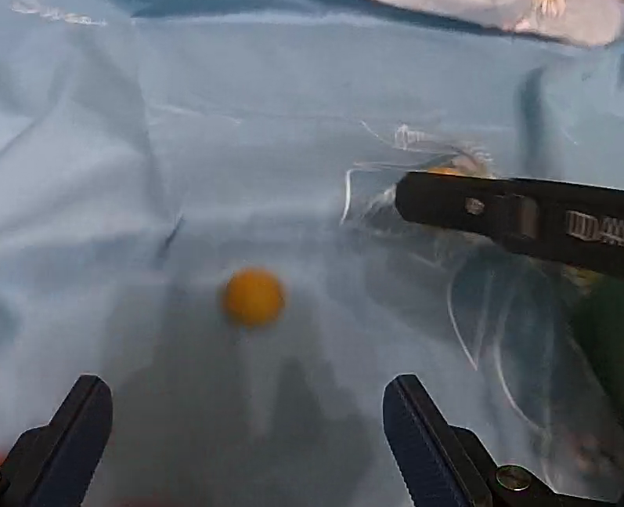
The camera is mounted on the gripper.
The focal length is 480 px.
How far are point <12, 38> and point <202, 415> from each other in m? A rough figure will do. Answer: 0.33 metres
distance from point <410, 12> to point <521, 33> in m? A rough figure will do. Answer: 0.15 metres
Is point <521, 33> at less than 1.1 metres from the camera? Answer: Yes
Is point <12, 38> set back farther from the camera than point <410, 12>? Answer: No
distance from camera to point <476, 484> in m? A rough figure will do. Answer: 0.07 metres
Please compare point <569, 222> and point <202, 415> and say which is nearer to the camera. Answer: Point <569, 222>
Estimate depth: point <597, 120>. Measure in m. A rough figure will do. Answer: 0.51 metres
